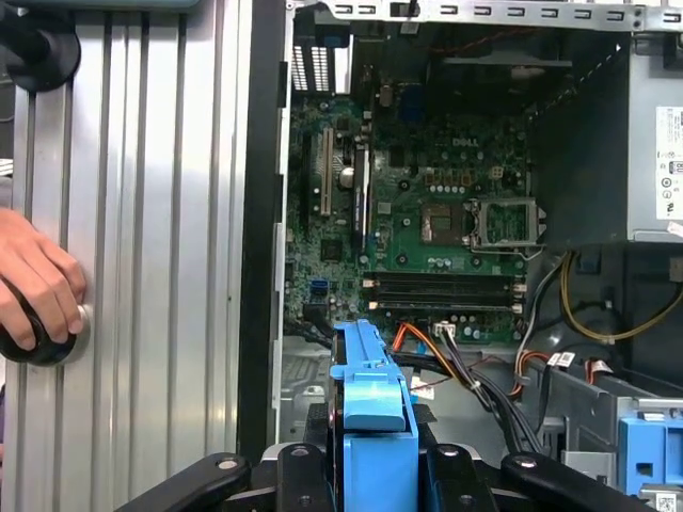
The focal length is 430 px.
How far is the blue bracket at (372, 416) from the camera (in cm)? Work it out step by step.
Actual size ~ 2.1 cm
Edge pixels: (343, 420), (412, 413)
Apparent size = sqrt((412 - 343)**2 + (420 - 413)**2) = 69 px
Distance from the camera = focal length * actual size / apparent size = 430 * 2.1 / 69 = 13.1 cm
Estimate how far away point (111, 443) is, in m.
0.439
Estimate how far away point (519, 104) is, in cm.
35.7
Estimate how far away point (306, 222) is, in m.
0.423
